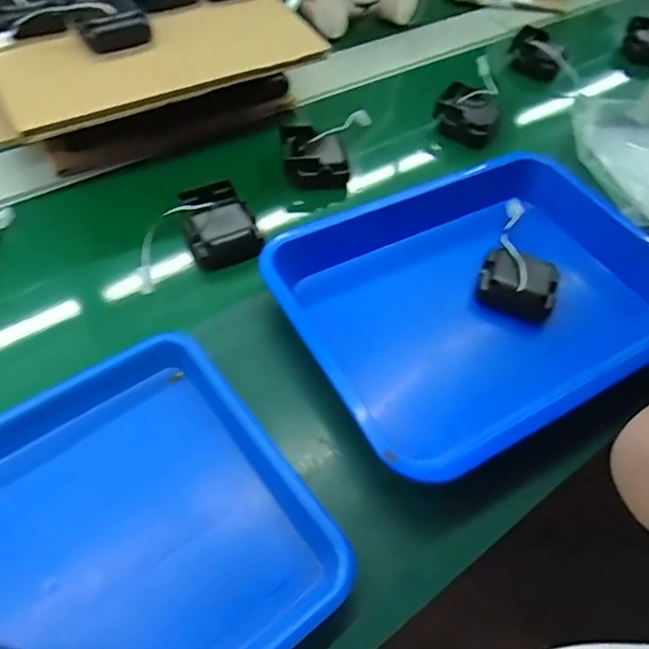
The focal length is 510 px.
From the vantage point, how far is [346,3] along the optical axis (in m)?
0.779

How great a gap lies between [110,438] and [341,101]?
2.909 feet

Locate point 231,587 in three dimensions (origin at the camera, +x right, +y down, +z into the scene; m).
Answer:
(-0.063, 0.179, 0.348)

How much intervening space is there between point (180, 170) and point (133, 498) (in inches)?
20.66

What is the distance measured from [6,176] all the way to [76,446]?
14.05 inches

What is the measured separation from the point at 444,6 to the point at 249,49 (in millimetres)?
555

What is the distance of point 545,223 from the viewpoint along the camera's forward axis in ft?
1.922

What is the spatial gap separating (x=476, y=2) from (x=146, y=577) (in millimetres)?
1038

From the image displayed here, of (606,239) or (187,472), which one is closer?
(187,472)

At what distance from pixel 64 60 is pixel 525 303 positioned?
1.805 feet

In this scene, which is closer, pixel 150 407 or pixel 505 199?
pixel 150 407

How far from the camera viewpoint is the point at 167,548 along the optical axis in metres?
0.367

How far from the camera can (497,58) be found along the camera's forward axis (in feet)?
2.754

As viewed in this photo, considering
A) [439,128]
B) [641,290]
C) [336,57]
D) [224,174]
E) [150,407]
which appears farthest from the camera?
[336,57]

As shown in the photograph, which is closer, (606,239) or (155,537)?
(155,537)

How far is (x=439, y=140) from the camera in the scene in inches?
27.88

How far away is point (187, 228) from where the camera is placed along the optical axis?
53.1cm

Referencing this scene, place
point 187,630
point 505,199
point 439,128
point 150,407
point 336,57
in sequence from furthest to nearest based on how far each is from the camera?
point 336,57
point 439,128
point 505,199
point 150,407
point 187,630

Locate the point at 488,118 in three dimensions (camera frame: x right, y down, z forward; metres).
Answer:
(0.221, -0.277, 0.689)

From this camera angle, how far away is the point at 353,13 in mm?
820

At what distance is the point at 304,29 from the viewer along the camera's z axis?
0.592 meters

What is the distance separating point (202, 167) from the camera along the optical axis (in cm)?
76.1

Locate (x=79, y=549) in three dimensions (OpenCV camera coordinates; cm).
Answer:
(-17.4, 16.0, 36.5)
